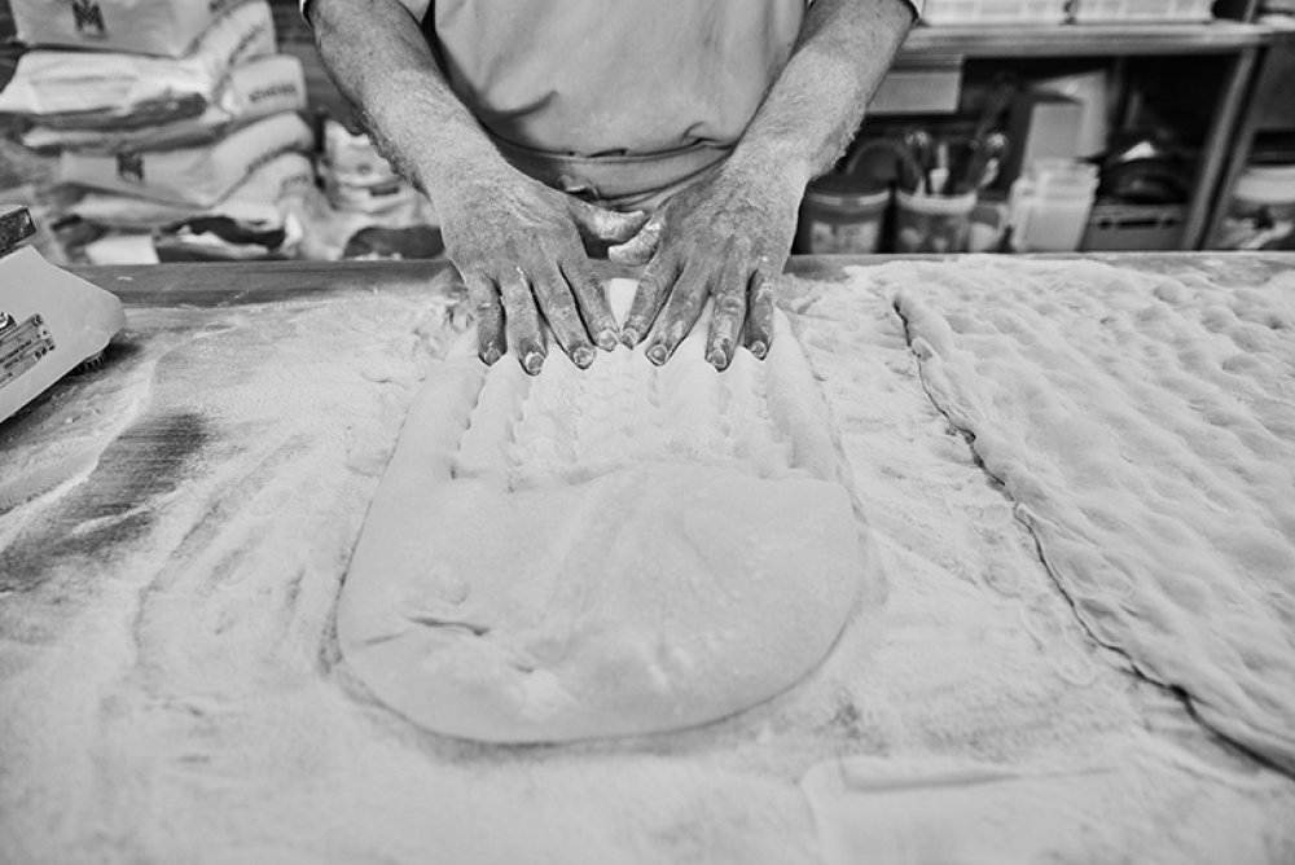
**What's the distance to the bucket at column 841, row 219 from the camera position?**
Roughly 1.56 m

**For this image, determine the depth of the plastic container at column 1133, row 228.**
Roughly 1.66 m

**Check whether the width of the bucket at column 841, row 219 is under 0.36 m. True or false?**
True

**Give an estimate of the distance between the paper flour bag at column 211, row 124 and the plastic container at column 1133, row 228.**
Roughly 1.41 m

